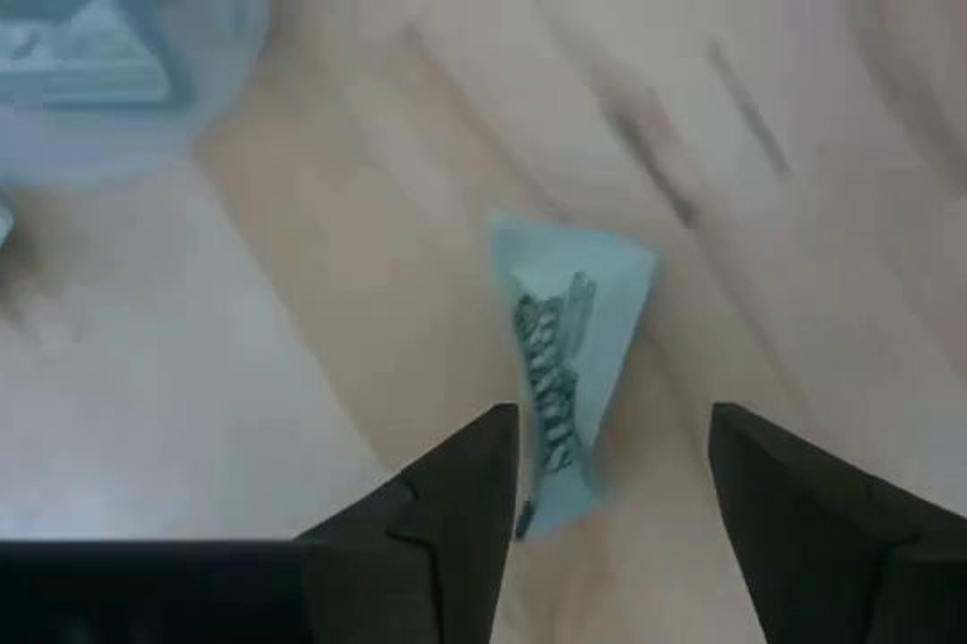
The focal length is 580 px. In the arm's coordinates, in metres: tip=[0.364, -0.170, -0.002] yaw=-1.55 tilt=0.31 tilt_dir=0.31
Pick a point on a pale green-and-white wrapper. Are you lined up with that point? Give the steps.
Pale green-and-white wrapper: pixel (577, 274)
Where the gripper would land: (616, 421)
Gap right in the image ≈ -0.007 m
Gap up in the image ≈ 0.027 m
Image right, in the arm's axes = (cos(yaw), sin(yaw)) = (cos(-1.55), sin(-1.55)) = (0.021, -1.000)
Image up, in the arm's axes = (-sin(yaw), cos(yaw)) = (1.000, 0.021)
Move = gap right × image right + gap up × image up = -0.007 × (0.021, -1.000) + 0.027 × (1.000, 0.021) = (0.027, 0.008) m
Target = tip + move = (0.364, -0.170) + (0.027, 0.008) = (0.391, -0.162) m
Length of the move = √(0.027² + 0.008²) = 0.028 m
Lined up (within 0.02 m)? 0.028 ≥ 0.02, so no
